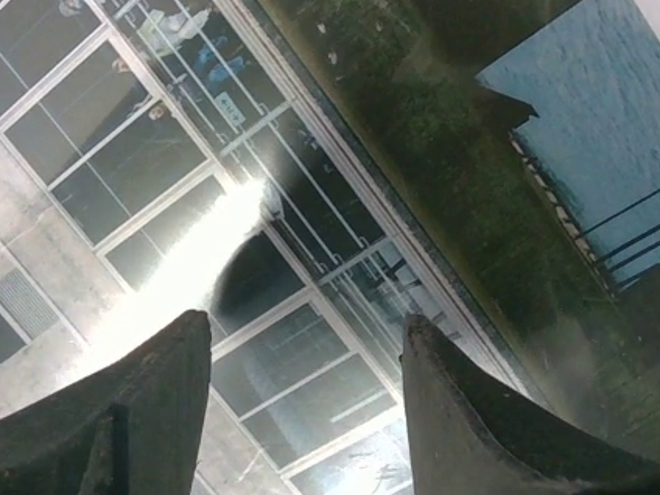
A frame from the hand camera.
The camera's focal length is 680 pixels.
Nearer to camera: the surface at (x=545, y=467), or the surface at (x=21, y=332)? surface at (x=545, y=467)
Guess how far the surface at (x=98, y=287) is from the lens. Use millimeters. 164
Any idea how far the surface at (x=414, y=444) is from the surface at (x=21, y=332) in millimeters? 107
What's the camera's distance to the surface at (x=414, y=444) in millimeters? 122
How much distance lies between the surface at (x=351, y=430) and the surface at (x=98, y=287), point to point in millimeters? 70
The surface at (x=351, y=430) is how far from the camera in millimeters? 164
